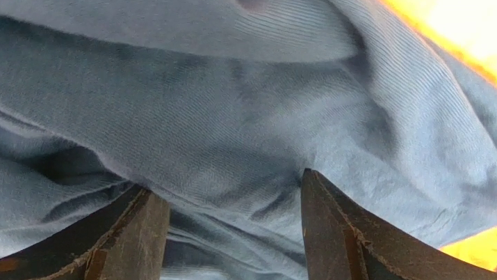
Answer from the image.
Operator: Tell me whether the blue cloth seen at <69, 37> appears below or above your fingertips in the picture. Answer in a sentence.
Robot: In the picture, the blue cloth seen at <69, 37> is above the fingertips.
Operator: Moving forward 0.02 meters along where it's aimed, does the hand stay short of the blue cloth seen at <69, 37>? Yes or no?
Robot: No
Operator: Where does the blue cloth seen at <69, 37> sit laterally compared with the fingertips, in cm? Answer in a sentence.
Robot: The left/right gap between the gripper fingers and the blue cloth seen at <69, 37> measures 4.2 centimeters left.
